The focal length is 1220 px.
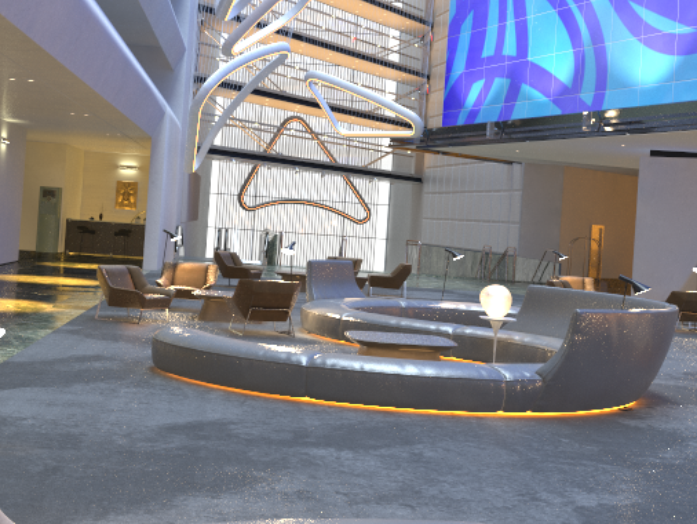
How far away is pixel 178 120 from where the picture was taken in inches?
1515

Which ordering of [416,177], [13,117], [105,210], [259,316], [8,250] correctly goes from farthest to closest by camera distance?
[416,177] > [105,210] > [8,250] > [13,117] > [259,316]

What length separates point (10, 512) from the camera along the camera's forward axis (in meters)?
6.35

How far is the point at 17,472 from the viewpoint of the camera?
7278mm

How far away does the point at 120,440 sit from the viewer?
850 centimetres

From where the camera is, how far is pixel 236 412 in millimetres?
10046

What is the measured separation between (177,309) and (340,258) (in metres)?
9.52

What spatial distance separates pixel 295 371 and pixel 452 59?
31.6 meters

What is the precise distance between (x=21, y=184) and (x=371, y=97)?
12287 mm

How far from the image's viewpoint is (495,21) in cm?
3858

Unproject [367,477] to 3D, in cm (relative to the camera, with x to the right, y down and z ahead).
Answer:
(11, 138, 793)

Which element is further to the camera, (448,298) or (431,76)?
(431,76)

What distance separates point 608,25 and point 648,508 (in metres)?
26.8

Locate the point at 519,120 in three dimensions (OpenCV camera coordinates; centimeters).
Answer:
(468, -388, 3361)

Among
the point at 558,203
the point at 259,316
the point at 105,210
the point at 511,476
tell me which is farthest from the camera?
the point at 558,203

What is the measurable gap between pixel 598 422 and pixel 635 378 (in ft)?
3.03

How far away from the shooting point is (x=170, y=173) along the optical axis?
34.3 metres

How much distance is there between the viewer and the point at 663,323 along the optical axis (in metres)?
11.9

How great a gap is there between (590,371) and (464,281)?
26.5 meters

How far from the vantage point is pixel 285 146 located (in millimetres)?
49494

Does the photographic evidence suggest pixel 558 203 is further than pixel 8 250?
Yes

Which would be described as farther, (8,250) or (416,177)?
(416,177)

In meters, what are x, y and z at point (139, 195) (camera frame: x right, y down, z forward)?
(-7.38, -2.36, 42.77)
